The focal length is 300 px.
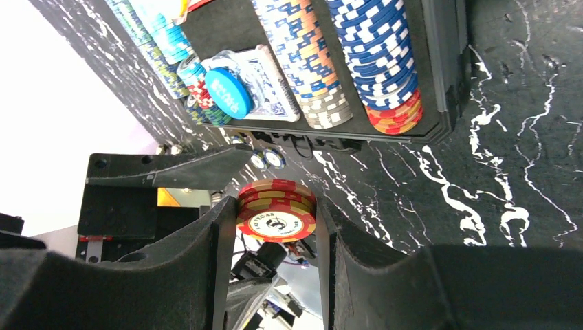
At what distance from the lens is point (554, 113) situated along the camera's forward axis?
0.184 meters

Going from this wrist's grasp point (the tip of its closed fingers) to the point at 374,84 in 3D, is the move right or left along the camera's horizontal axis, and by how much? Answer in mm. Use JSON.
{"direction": "right", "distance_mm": 55}

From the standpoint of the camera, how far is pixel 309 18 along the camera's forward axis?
0.177 meters

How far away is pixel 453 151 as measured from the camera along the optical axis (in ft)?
0.816

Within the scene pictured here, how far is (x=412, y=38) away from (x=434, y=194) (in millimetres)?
188

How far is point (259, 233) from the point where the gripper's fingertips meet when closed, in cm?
2.0

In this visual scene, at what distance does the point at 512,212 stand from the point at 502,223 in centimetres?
1.8

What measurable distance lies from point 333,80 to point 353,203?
0.772 feet

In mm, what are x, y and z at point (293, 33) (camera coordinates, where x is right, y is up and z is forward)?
(1, 82, 180)

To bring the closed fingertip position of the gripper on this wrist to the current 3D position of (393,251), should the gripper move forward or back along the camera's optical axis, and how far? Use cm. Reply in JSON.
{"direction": "back", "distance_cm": 7.0}

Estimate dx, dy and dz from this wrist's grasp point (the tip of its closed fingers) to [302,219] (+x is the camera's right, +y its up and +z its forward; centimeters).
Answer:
(1.3, -0.7, -0.5)

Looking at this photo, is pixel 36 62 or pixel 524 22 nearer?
pixel 524 22

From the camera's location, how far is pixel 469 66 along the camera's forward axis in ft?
0.606

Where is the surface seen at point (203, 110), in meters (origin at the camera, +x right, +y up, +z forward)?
(-0.098, 0.064, 0.329)

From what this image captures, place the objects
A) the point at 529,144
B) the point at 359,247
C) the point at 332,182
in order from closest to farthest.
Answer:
the point at 359,247
the point at 529,144
the point at 332,182

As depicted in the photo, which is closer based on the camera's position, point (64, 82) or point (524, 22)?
point (524, 22)

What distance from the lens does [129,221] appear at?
0.719 ft

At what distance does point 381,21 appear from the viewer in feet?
0.480

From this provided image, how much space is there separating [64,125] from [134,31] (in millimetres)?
558

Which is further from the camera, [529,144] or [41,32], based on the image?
[41,32]

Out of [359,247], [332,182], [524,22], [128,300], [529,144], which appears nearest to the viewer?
[128,300]

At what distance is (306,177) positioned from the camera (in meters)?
0.434

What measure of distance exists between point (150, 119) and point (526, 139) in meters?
0.708

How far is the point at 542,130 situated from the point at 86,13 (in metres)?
0.657

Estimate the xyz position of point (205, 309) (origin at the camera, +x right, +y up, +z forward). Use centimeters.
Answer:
(-2.8, -4.5, 9.5)

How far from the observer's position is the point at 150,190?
235 mm

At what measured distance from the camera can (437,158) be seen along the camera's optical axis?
26.4 centimetres
